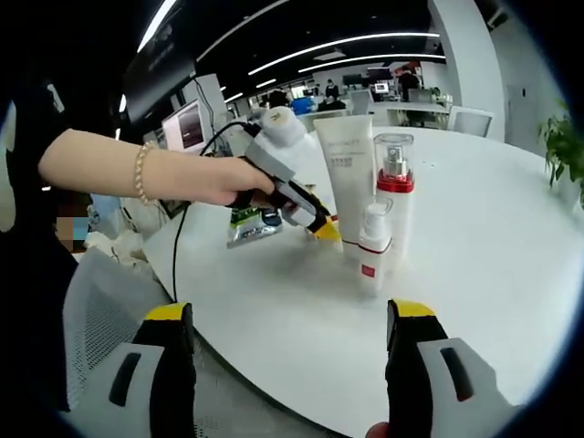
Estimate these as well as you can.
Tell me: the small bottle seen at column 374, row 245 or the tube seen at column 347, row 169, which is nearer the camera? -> The small bottle
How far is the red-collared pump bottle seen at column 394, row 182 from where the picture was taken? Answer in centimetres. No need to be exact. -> About 16 cm
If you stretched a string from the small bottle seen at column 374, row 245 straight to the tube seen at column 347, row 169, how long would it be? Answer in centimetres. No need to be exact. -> About 8 cm
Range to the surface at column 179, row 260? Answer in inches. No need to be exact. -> About 15 in
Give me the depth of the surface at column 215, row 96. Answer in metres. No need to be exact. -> About 3.78 m
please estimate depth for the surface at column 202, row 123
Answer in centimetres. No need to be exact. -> About 66 cm
